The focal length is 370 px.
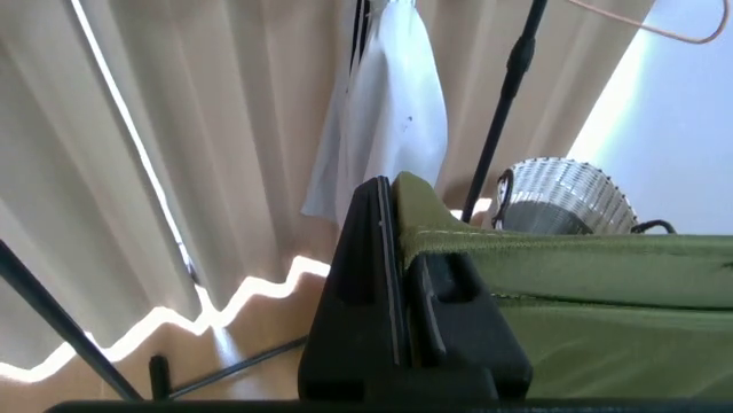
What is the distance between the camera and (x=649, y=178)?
1195 millimetres

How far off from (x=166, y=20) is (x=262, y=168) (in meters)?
0.341

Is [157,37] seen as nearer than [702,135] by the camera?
Yes

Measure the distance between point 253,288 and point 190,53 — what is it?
0.717 m

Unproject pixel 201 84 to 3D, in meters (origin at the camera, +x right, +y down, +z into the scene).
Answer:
(-0.295, -0.223, 0.684)

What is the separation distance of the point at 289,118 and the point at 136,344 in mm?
754

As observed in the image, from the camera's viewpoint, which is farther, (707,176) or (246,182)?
(707,176)

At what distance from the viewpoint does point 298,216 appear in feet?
3.342

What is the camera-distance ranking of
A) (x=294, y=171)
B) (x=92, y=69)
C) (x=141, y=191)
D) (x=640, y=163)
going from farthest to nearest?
(x=640, y=163), (x=294, y=171), (x=141, y=191), (x=92, y=69)

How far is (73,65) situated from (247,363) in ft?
2.505

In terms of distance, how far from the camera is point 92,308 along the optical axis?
879mm

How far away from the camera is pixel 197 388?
94.0cm

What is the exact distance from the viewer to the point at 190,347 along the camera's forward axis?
1021 millimetres

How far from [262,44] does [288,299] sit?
74.3 centimetres

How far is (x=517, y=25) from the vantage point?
2.943ft

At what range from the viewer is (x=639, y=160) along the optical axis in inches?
47.52

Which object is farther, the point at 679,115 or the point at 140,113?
the point at 679,115

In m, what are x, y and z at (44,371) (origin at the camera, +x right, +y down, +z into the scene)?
(-0.804, 0.417, 0.941)

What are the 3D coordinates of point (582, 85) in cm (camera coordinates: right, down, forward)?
(70.5, -38.6, 119.2)

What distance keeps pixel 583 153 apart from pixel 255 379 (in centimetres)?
133.3

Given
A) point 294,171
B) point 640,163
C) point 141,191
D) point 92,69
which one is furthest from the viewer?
point 640,163

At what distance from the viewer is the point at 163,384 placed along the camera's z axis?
36.67 inches

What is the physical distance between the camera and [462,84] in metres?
0.933
